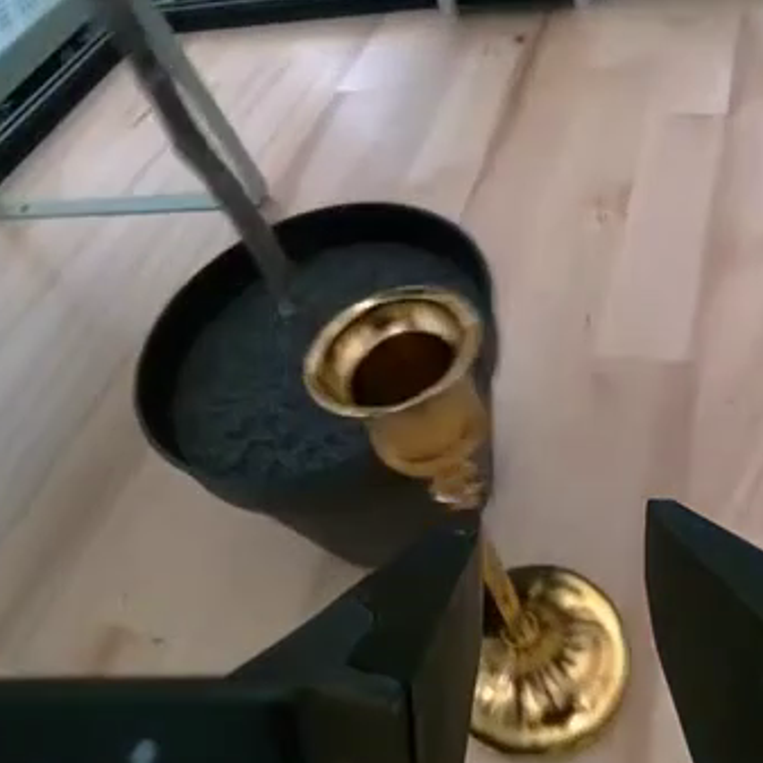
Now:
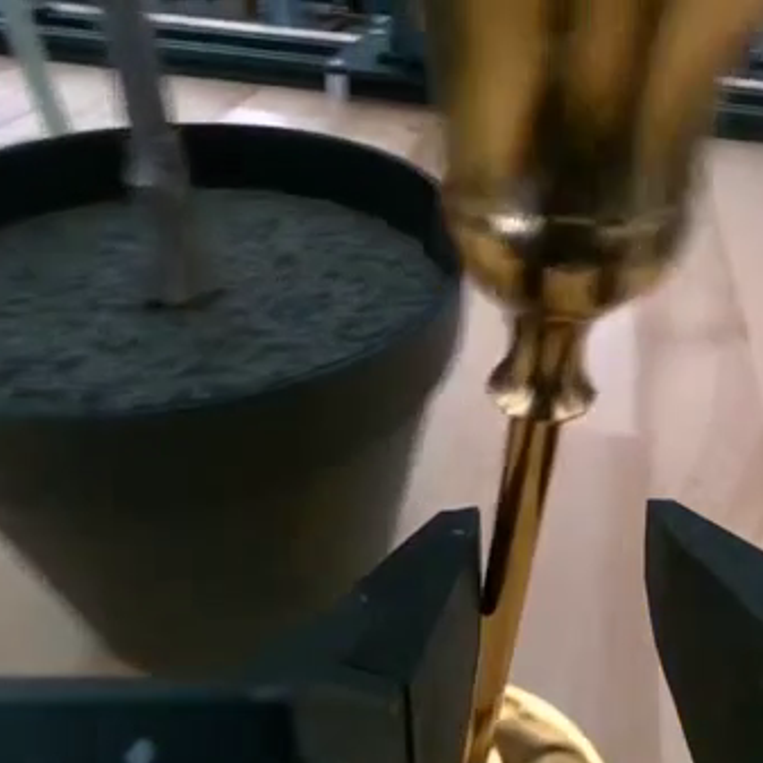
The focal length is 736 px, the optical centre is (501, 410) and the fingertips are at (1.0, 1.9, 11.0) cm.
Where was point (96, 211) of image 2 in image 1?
[267, 283]
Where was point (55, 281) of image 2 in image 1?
[255, 353]
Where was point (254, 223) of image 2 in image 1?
[363, 275]
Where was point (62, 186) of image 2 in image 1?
[246, 271]
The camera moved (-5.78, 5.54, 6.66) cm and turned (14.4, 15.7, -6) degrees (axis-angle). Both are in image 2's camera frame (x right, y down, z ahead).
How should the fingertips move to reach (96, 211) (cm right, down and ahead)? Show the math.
Match in image 1: (267, 283)
Lens distortion: small
With the camera's turn undone = (267, 283) rotated by (-14.4, -15.7, 6) degrees = (30, 428)
Shift in y = 428 - 211 = 217 px
Pixels from centre = 428 - 410 = 18 px
Depth = (focal length * move down - pixels from centre * move ahead) / shift = (736 * 5.54 - 18 * 6.66) / 217 = (4077.44 - 119.88) / 217 = 3957.56 / 217 = 18.2 cm
Right of the camera = (x - centre x) * depth / focal length = (96 - 501) * 18.2 / 736 = -10.0 cm
Down from the camera = (y - centre y) * depth / focal length = (211 - 410) * 18.2 / 736 = -4.9 cm
From the fingertips = (right, down, depth) - fingertips = (-10.0, -4.9, 18.2) - (1.0, 1.9, 11.0) = (-11.0, -6.8, 7.2) cm
Is that point where the fingertips would close? no
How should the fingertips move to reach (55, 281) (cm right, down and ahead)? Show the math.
Match in image 1: (255, 353)
Lens distortion: small
With the camera's turn undone = (255, 353) rotated by (-14.4, -15.7, 6) degrees = (-4, 504)
Shift in y = 504 - 281 = 223 px
Pixels from centre = 504 - 410 = 94 px
Depth = (focal length * move down - pixels from centre * move ahead) / shift = (736 * 5.54 - 94 * 6.66) / 223 = (4077.44 - 626.04) / 223 = 3451.4 / 223 = 15.5 cm
Right of the camera = (x - centre x) * depth / focal length = (55 - 501) * 15.5 / 736 = -9.4 cm
Down from the camera = (y - centre y) * depth / focal length = (281 - 410) * 15.5 / 736 = -2.7 cm
From the fingertips = (right, down, depth) - fingertips = (-9.4, -2.7, 15.5) - (1.0, 1.9, 11.0) = (-10.4, -4.6, 4.5) cm
Is that point where the fingertips would close? no
